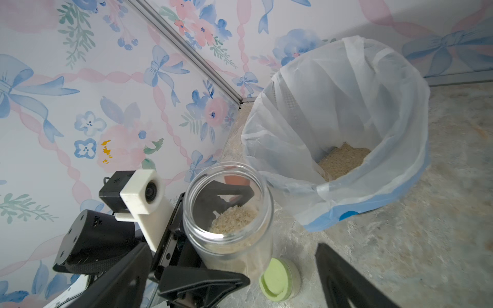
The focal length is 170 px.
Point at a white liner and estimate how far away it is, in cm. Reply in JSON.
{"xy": [347, 106], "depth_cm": 32.6}
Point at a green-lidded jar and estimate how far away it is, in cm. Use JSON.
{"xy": [277, 278], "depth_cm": 39.3}
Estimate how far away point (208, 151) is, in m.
0.849
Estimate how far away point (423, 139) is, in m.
0.204
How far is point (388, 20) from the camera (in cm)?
35.8
